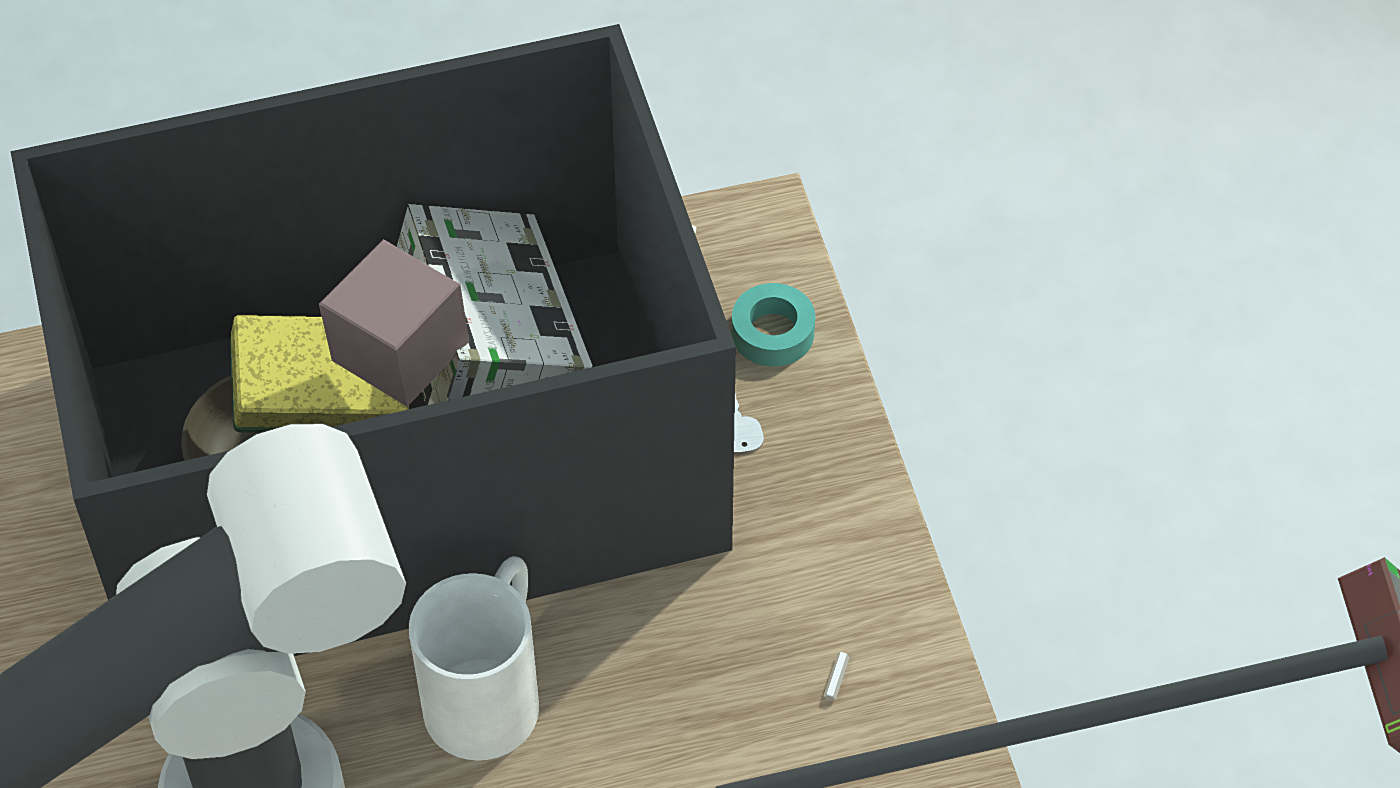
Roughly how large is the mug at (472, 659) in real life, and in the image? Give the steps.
True span ≈ 11.7 cm
Edges: (466, 574), (481, 759)
Span in pixels = √((481 - 466)² + (759 - 574)²) = 186 px
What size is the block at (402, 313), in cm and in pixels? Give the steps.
True span ≈ 8.4 cm
Edges: (348, 370), (441, 273)
Span in pixels = √((441 - 348)² + (370 - 273)²) = 134 px
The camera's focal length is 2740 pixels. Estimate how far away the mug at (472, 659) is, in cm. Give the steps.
Depth = focal length × true span / span in pixels = 2740 × 11.7 / 186 = 172.4 cm
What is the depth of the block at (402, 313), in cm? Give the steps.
Depth = focal length × true span / span in pixels = 2740 × 8.4 / 134 = 171.8 cm
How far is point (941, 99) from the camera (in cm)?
297.9
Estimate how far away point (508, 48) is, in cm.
169.9
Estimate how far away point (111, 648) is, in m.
1.43
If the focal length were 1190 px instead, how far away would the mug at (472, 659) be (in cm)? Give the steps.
Depth = focal length × true span / span in pixels = 1190 × 11.7 / 186 = 74.9 cm
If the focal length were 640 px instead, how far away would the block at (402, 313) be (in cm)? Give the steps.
Depth = focal length × true span / span in pixels = 640 × 8.4 / 134 = 40.1 cm
